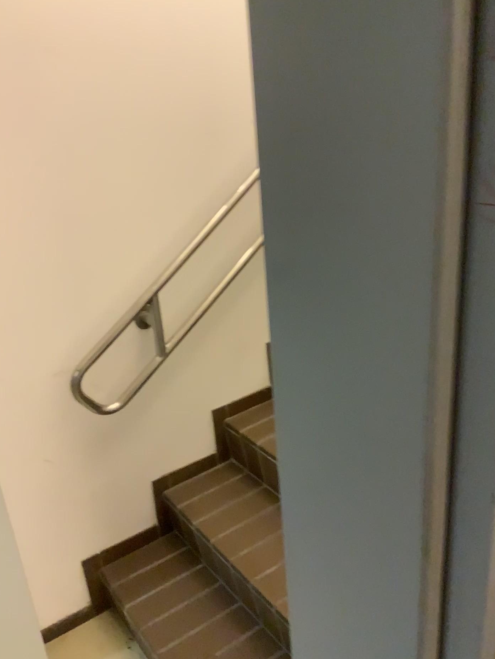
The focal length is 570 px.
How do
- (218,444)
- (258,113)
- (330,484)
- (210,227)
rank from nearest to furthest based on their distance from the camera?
1. (258,113)
2. (330,484)
3. (210,227)
4. (218,444)

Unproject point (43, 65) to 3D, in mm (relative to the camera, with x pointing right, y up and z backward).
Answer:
(-522, 676, -1446)

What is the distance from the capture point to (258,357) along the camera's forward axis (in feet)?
7.03

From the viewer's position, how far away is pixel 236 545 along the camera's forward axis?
1.74 metres

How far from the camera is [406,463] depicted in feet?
1.49

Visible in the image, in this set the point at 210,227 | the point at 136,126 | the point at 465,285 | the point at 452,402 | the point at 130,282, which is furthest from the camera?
the point at 210,227

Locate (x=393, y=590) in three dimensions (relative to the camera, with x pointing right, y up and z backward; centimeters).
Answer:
(13, -24, -51)

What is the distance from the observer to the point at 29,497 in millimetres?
1735

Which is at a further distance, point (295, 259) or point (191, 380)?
point (191, 380)

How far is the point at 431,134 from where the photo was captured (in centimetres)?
36

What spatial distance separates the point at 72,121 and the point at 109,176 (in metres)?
0.18

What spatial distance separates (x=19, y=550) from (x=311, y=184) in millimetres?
1683

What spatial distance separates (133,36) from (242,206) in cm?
62

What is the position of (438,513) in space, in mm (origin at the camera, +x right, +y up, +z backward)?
(151, -146, -450)

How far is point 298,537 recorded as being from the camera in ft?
2.02

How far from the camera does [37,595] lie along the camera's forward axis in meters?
1.84

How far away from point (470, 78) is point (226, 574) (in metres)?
1.64

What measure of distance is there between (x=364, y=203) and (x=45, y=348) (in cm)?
141

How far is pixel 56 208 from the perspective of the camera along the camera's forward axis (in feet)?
5.13

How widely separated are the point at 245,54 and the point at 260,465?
1342 millimetres

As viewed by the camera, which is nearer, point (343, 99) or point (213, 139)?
point (343, 99)

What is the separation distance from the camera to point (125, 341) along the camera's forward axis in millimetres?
1803

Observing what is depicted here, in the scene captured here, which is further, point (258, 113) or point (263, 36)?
point (258, 113)
